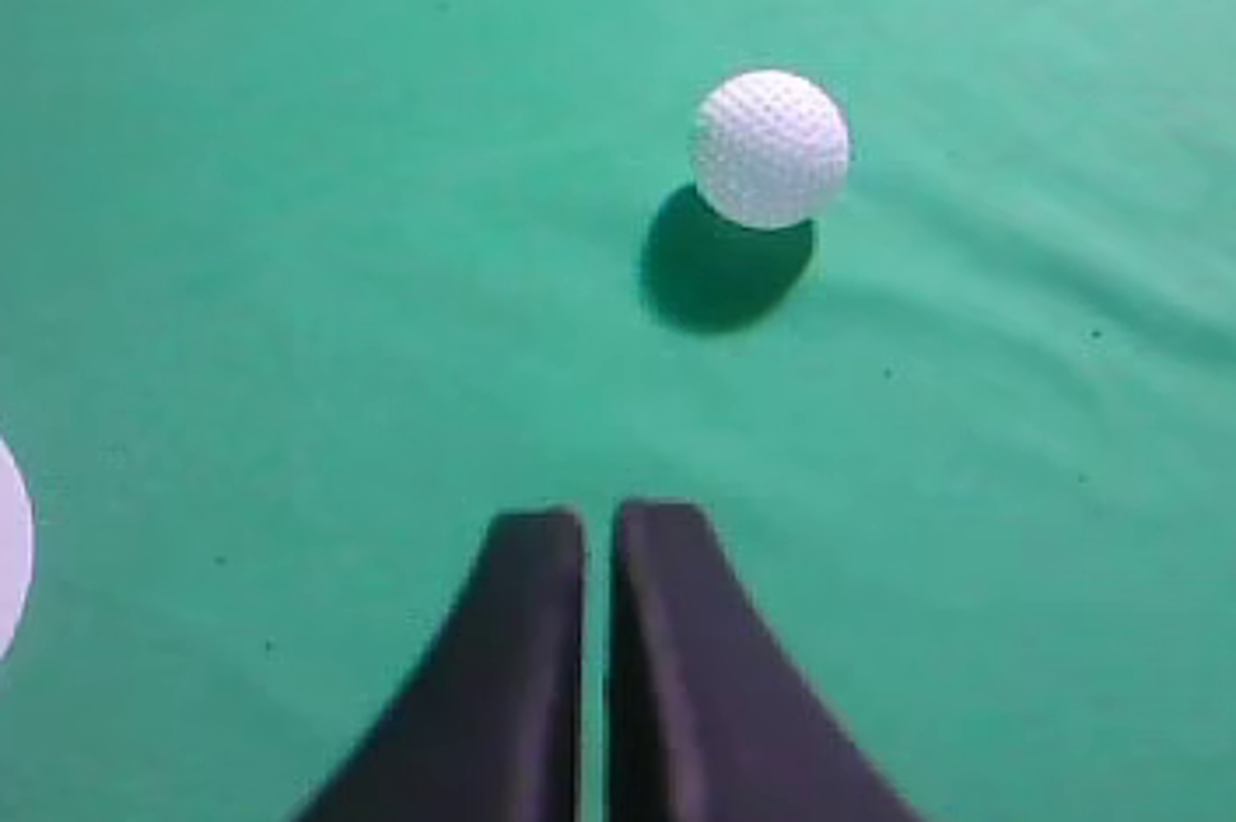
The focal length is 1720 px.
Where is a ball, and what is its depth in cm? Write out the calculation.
Pixel: (772, 131)
Edges: (772, 71), (772, 229)
Span in pixels = 229 - 71 = 158 px
Real span ~ 3.9 cm
Distance = focal length * real span / span in pixels = 1720 * 3.9 / 158 = 42.5 cm
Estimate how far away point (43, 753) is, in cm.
35.8
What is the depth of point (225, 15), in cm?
50.0
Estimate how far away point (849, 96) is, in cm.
47.4
